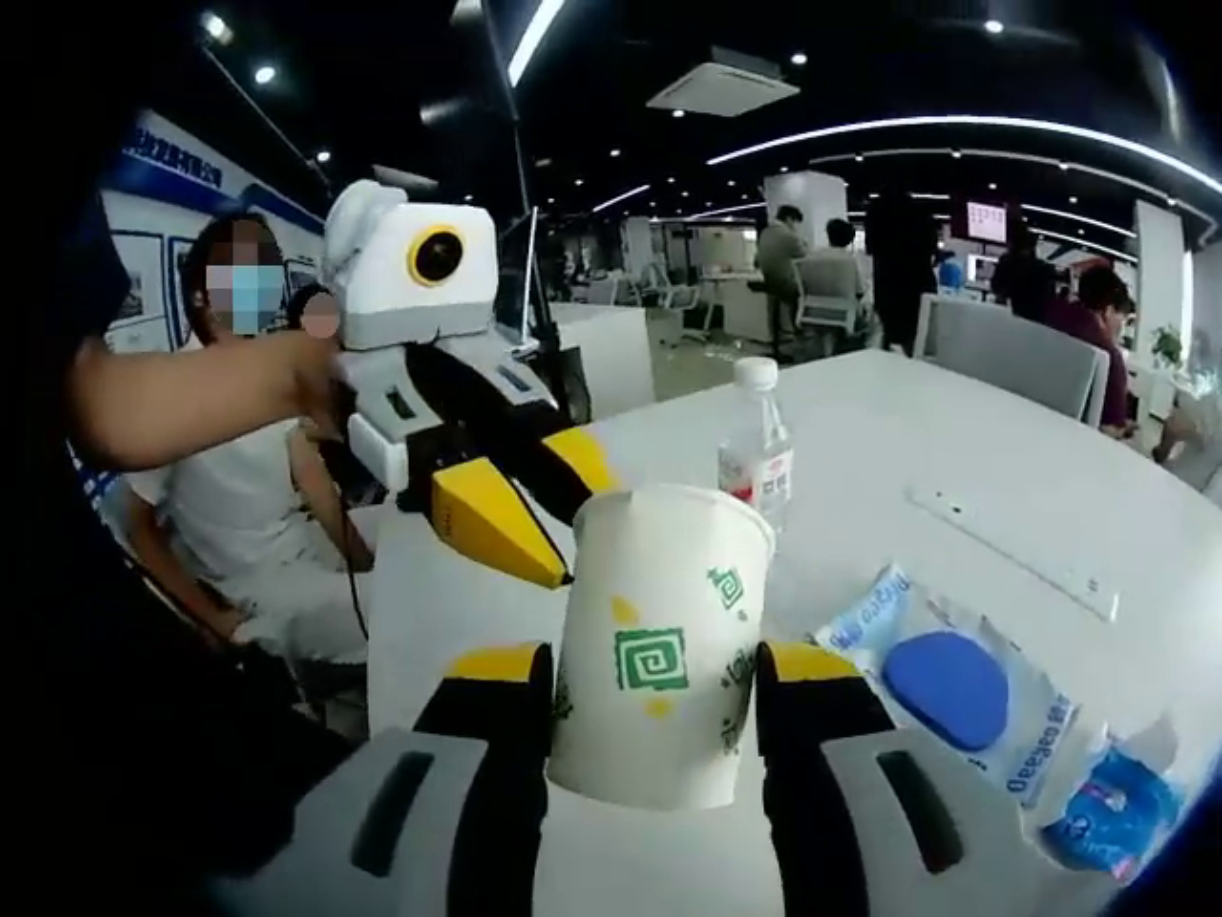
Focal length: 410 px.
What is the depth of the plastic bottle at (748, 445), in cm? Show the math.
Physical size ≈ 5.2 cm
Opposite edges: (722, 445), (789, 445)
Size in pixels = 789 - 722 = 67 px
Depth = focal length × physical size / size in pixels = 410 × 5.2 / 67 = 31.8 cm
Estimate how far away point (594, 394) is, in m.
2.15
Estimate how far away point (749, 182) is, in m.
4.51
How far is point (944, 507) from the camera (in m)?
0.37
